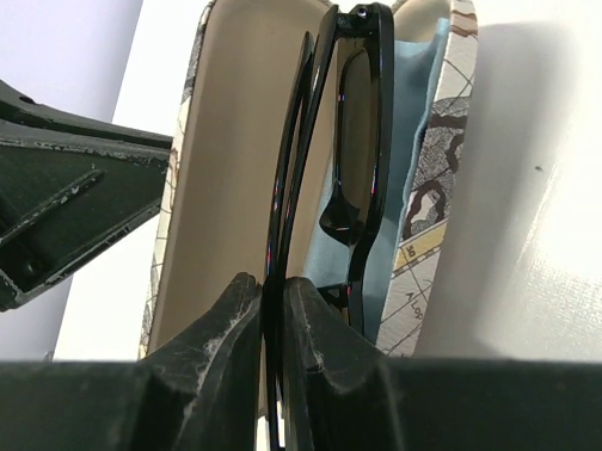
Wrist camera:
nearer to lens (the surface at x=91, y=385 / the surface at x=538, y=118): The surface at x=91, y=385.
depth to the surface at x=7, y=150: 15.9 cm.
depth reading for the surface at x=505, y=5: 15.3 cm.
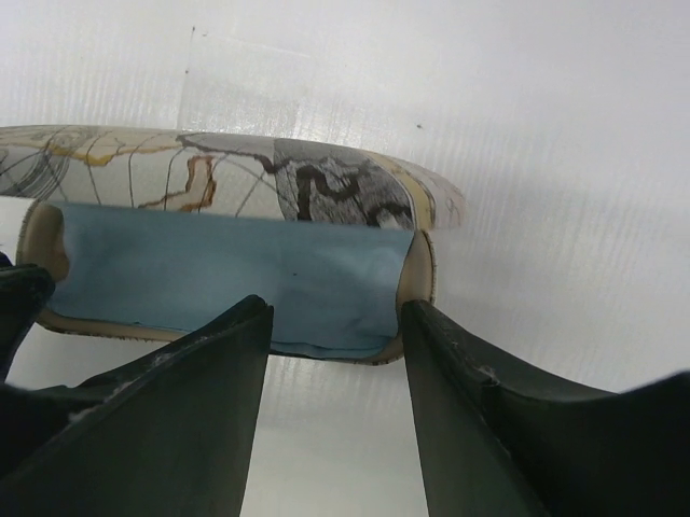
nearer to lens (the surface at x=83, y=490 / the surface at x=178, y=153): The surface at x=83, y=490.
depth to the surface at x=235, y=79: 16.8 cm.
depth reading for the surface at x=577, y=144: 16.4 cm.
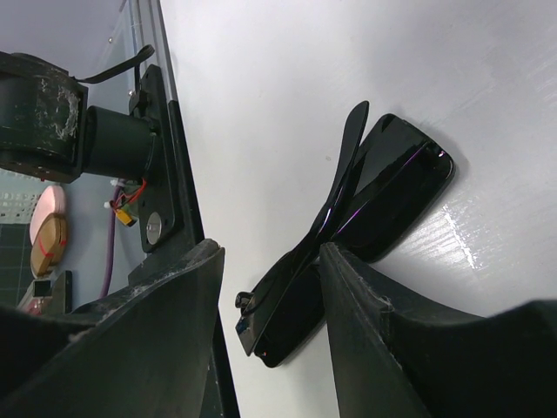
nearer to lens (the surface at x=352, y=15 / the surface at x=458, y=253): The surface at x=458, y=253.
depth to the surface at x=300, y=227: 19.4 cm.
depth reading for the surface at x=375, y=191: 14.5 cm.
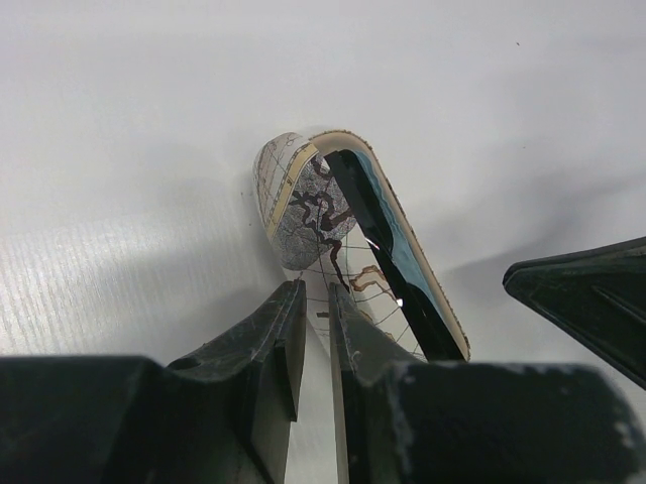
nearer to lens (the surface at x=425, y=111 / the surface at x=267, y=403): The surface at x=267, y=403.
depth to the surface at x=356, y=415: 5.0 cm.
depth reading for the surface at x=210, y=178: 19.8 cm.
